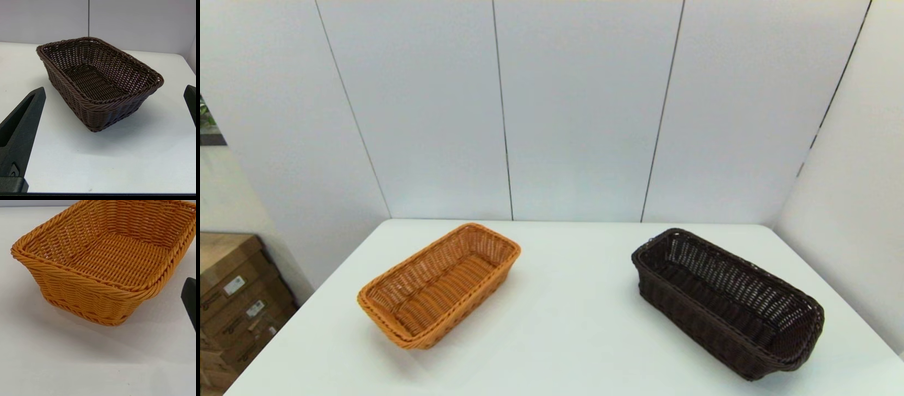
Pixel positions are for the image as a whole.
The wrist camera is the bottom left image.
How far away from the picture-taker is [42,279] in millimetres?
399

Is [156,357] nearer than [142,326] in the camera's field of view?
Yes

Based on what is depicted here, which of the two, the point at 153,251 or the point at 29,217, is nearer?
the point at 153,251

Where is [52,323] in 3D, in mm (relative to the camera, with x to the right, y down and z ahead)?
(-62, 34, 413)

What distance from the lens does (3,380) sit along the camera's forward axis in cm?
33.5

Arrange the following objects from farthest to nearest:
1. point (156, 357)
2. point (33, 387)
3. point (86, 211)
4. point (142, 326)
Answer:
point (86, 211) > point (142, 326) > point (156, 357) > point (33, 387)

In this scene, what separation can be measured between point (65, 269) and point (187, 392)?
0.192 metres

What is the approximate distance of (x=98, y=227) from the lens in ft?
1.906

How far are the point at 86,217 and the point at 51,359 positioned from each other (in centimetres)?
27.5

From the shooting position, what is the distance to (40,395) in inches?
12.90

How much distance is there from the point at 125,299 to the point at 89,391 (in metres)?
0.108

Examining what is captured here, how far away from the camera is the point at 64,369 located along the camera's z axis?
1.174 feet

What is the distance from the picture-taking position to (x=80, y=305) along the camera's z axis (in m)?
0.407

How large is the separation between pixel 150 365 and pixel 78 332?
98 millimetres

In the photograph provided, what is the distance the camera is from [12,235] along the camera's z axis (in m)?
0.585

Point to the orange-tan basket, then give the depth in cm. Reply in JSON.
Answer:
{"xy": [110, 251], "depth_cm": 56.0}

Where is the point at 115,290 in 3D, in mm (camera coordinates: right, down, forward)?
(17, -8, 346)

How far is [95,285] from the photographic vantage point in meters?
0.352
